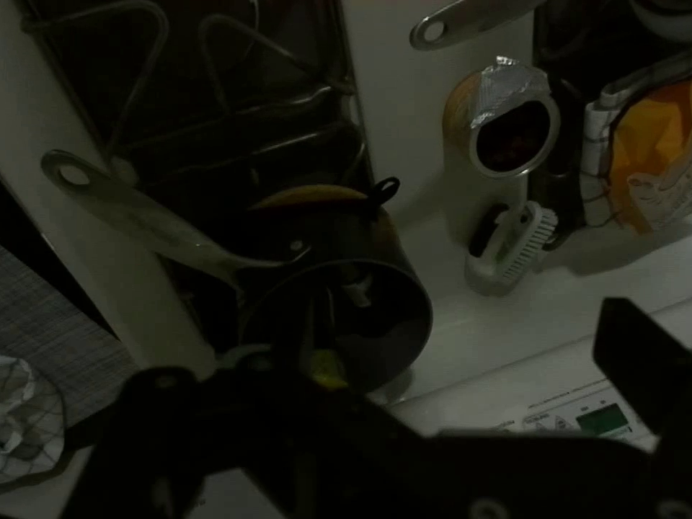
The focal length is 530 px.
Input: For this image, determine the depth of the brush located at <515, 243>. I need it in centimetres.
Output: 59.1 centimetres
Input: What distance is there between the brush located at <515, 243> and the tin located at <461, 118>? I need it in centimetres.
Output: 18.6 centimetres
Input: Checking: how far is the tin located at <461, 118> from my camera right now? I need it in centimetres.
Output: 46.6 centimetres
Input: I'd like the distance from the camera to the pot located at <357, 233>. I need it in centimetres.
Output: 41.8 centimetres
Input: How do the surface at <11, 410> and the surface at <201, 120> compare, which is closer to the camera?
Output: The surface at <201, 120>
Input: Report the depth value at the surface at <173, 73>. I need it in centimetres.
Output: 41.1 centimetres
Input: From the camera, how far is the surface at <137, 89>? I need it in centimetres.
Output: 40.3 centimetres
